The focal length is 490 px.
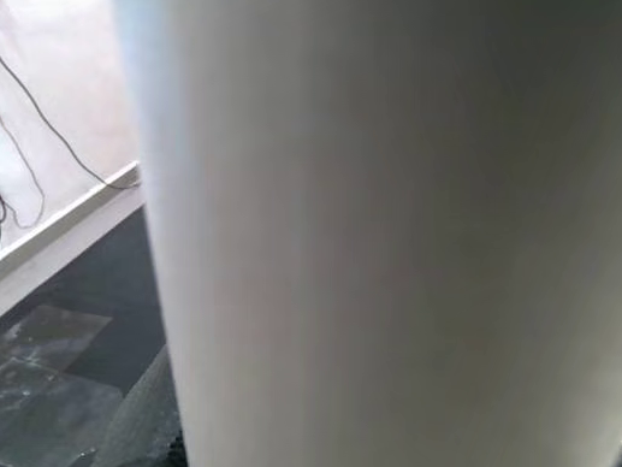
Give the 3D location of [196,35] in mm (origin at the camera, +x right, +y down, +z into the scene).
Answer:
(-10, -18, 43)

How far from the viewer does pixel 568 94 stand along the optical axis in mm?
41

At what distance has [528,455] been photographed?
0.185ft

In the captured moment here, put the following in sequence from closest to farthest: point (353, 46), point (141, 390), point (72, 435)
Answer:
point (353, 46) → point (141, 390) → point (72, 435)

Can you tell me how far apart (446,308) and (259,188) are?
0.02 metres

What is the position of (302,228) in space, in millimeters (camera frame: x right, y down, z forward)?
(-1, 0, 46)

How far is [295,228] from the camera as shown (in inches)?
1.81

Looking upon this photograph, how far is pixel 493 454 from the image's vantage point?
0.181 ft

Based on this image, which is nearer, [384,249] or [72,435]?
[384,249]

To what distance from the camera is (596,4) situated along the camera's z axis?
0.127ft

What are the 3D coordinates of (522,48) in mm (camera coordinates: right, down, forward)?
(17, -15, 39)

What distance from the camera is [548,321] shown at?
0.05 m

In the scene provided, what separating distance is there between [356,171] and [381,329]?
1.6 cm

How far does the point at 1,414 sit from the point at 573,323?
0.33 meters

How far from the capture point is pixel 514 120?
41 millimetres

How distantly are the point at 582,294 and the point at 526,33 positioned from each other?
0.03 metres

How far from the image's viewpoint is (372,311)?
4.8 cm

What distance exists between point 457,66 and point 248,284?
28mm

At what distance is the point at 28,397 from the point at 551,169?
1.082 ft

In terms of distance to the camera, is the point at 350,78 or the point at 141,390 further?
the point at 141,390

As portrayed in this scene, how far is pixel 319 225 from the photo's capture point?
0.149 ft

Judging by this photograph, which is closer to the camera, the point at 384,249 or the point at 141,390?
the point at 384,249

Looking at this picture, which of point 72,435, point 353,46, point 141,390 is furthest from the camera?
point 72,435
